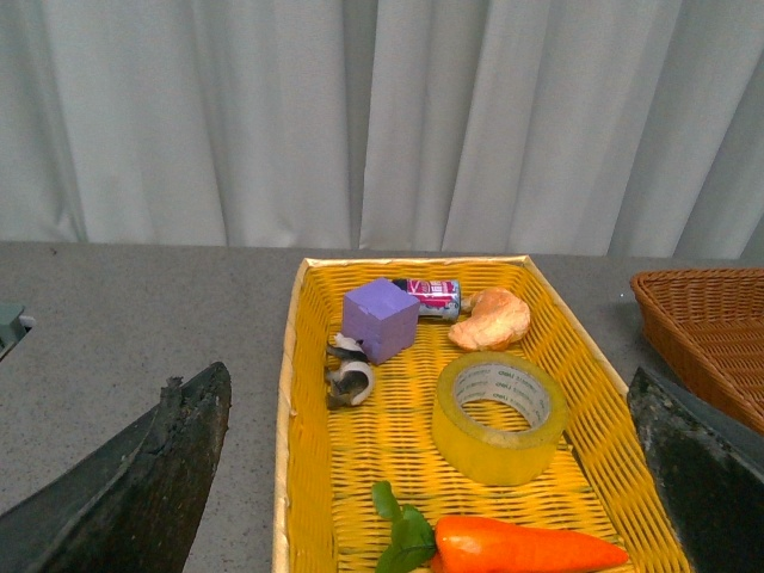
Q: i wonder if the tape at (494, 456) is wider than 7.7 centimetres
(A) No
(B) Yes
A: B
